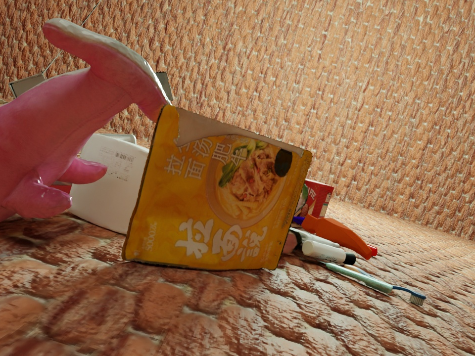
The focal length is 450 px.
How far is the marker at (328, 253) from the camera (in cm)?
73.8
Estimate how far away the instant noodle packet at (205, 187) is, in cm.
51.8
